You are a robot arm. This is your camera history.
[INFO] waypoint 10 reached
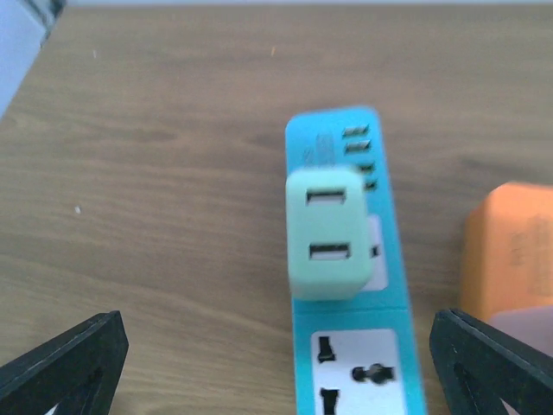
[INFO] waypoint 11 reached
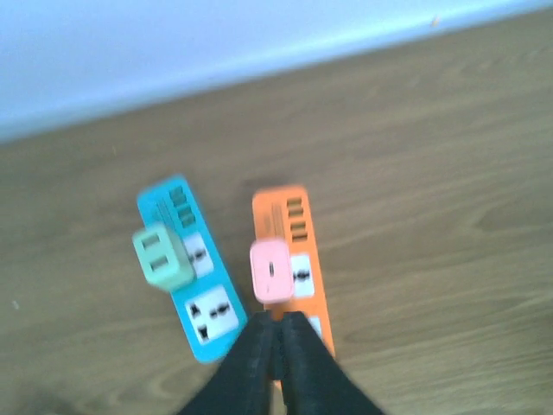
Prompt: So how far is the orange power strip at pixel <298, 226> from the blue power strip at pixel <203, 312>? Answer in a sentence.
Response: The blue power strip at pixel <203, 312> lies at a distance from the orange power strip at pixel <298, 226> of about 10 centimetres.

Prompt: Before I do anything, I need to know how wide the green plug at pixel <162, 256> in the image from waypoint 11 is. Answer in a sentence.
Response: The physical width of the green plug at pixel <162, 256> in the image from waypoint 11 comes out to 4 centimetres.

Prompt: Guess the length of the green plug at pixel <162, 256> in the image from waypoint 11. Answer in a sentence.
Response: The estimated length of the green plug at pixel <162, 256> in the image from waypoint 11 is 5 centimetres.

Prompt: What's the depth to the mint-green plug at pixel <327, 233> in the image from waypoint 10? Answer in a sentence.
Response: Relative to the camera, the mint-green plug at pixel <327, 233> in the image from waypoint 10 sits at a depth of 12 centimetres.

